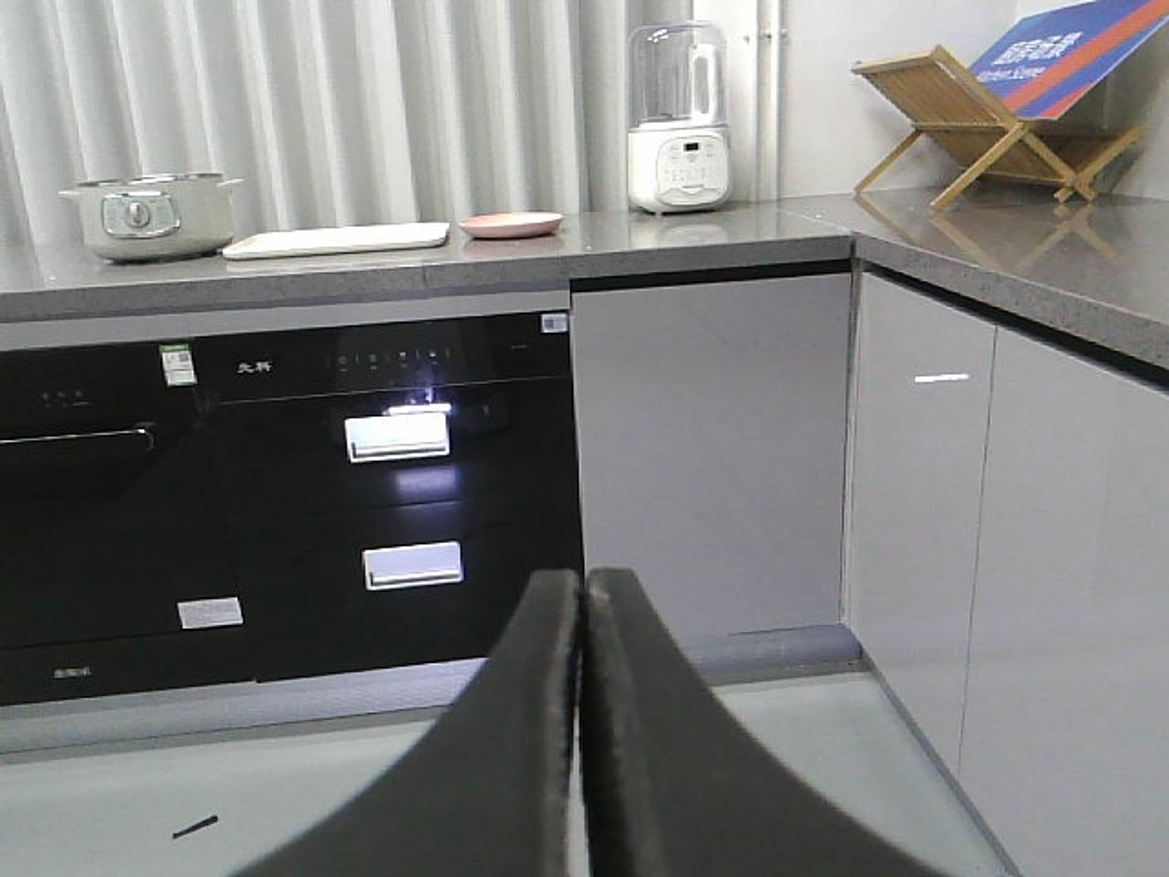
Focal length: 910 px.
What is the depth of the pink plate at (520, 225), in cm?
167.0
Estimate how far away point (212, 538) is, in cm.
153.1
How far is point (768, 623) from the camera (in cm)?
169.1
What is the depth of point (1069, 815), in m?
0.987
